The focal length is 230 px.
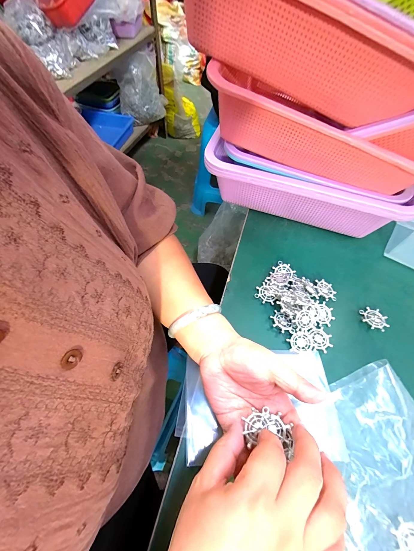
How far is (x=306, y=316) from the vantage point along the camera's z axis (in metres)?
0.285

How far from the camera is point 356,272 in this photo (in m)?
0.342

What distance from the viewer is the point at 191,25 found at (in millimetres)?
240

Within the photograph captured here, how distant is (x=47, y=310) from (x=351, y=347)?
0.319 metres

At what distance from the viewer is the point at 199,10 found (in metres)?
0.224

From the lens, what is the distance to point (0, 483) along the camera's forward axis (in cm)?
11.6

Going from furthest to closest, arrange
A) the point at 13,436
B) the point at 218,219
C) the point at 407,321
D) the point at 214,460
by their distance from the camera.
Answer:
the point at 218,219 → the point at 407,321 → the point at 214,460 → the point at 13,436

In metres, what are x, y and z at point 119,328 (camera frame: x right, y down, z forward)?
(-0.067, 0.041, 0.177)

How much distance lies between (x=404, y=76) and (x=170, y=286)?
0.980 ft

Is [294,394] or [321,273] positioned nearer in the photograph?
[294,394]

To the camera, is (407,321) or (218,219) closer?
(407,321)

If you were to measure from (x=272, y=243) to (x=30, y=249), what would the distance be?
308 millimetres

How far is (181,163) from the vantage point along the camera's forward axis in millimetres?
1641

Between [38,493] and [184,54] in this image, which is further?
[184,54]

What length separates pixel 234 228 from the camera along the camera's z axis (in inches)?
38.99

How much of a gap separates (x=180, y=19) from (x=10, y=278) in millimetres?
2810

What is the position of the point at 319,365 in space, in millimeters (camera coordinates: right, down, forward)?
(130, 105, 264)

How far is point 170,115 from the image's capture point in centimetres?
163.2

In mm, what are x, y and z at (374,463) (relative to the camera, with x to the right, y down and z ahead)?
(150, 168, 204)

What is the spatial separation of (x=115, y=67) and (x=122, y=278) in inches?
64.40

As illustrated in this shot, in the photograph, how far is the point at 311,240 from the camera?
14.51 inches

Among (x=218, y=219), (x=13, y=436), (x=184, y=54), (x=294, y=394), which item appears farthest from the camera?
(x=184, y=54)

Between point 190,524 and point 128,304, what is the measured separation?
15.0cm
